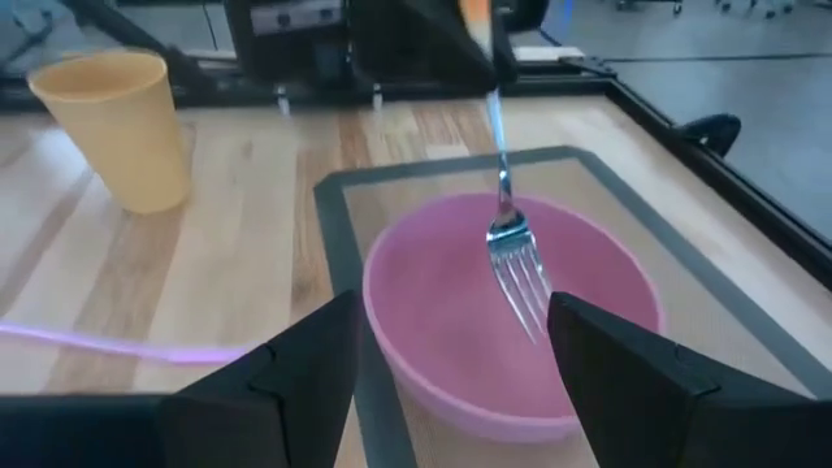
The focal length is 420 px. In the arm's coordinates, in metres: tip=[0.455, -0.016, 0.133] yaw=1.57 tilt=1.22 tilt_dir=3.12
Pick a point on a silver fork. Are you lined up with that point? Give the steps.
Silver fork: at (518, 268)
Spot straight below the gripper: below the image
Error right in the image ~ 0.039 m
Error up in the image ~ 0.068 m
Image right, in the arm's axes = (cos(yaw), sin(yaw)) = (cos(1.57), sin(1.57)) = (0.001, 1.000)
Image up, in the arm's axes = (-sin(yaw), cos(yaw)) = (-1.000, 0.001)
Move = error right * image right + error up * image up = 0.039 * (0.001, 1.000) + 0.068 * (-1.000, 0.001) = (-0.068, 0.039) m
Target = tip + move = (0.455, -0.016) + (-0.068, 0.039) = (0.387, 0.023) m
Length of the move = sqrt((-0.068)**2 + 0.039**2) = 0.078 m
Lined up (within 0.02 m)? 0.078 >= 0.02, so no
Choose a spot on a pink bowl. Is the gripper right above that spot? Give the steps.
Pink bowl: at (469, 365)
Spot straight below the gripper: below the image
Error right in the image ~ 0.028 m
Error up in the image ~ 0.070 m
Image right, in the arm's axes = (cos(yaw), sin(yaw)) = (cos(1.57), sin(1.57)) = (0.001, 1.000)
Image up, in the arm's axes = (-sin(yaw), cos(yaw)) = (-1.000, 0.001)
Move = error right * image right + error up * image up = 0.028 * (0.001, 1.000) + 0.070 * (-1.000, 0.001) = (-0.070, 0.028) m
Target = tip + move = (0.455, -0.016) + (-0.070, 0.028) = (0.385, 0.012) m
Length of the move = sqrt((-0.070)**2 + 0.028**2) = 0.075 m
Lined up (within 0.02 m)? 0.075 >= 0.02, so no
